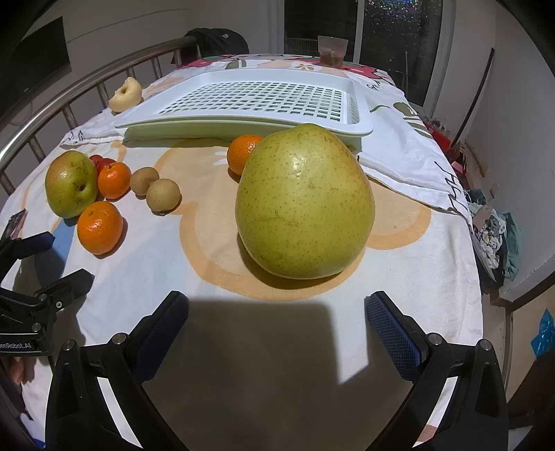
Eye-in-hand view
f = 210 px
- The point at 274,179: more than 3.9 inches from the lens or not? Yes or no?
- no
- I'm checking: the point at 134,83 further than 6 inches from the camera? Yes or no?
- yes
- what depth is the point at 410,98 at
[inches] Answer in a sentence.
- It's about 56.1 inches away.
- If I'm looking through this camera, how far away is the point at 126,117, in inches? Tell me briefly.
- Estimated at 8.3 inches.
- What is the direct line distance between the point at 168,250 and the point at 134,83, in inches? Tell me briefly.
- ~17.3 inches
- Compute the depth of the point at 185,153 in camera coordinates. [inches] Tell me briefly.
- Close to 7.8 inches.
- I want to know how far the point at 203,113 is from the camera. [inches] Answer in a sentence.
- The camera is 6.5 inches from the point at 203,113.
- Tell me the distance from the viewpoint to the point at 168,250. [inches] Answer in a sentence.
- The point at 168,250 sits about 5.1 inches away.
